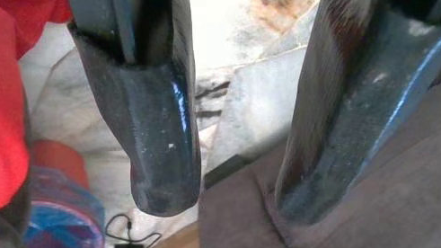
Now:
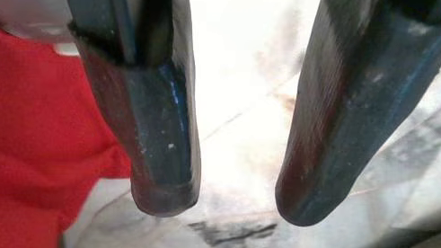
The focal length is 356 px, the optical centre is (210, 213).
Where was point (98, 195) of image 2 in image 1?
[51, 48]
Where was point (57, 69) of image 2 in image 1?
out of view
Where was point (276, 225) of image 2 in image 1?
[229, 82]
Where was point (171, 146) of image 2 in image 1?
on the gripper
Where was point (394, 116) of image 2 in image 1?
on the gripper
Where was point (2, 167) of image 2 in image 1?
out of view
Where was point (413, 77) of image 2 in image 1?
on the gripper
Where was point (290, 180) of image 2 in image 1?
on the gripper
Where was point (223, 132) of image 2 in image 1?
out of view
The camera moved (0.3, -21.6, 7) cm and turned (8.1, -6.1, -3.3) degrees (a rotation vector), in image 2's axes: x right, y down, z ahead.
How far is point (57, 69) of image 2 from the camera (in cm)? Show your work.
Same point in image 1: out of view, so can't triangulate
Depth by eye: about 51.1 cm
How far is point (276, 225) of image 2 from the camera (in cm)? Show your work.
Same point in image 1: (229, 82)
Lens distortion: small
With the camera's turn undone = (229, 82) rotated by (-8.1, 6.1, 3.3) degrees = (272, 138)
Parallax in y = 138 - 225 = -87 px
Pixels from centre = 138 - 213 = -75 px
Depth = (focal length * move down - pixels from centre * move ahead) / parallax = (356 * (-21.6) - (-75) * 7) / (-87) = (-7689.6 - (-525)) / (-87) = -7164.6 / (-87) = 82.4 cm
